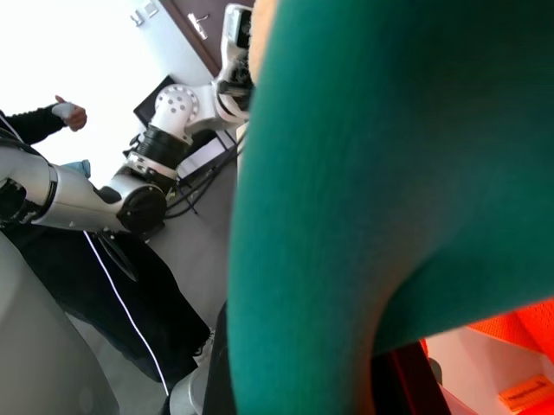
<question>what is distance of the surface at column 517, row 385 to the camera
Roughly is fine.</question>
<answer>about 8 inches</answer>
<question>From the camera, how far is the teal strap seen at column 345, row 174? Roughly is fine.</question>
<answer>about 2 inches</answer>
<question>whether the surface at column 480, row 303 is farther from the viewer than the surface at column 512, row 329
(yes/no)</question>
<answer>no</answer>
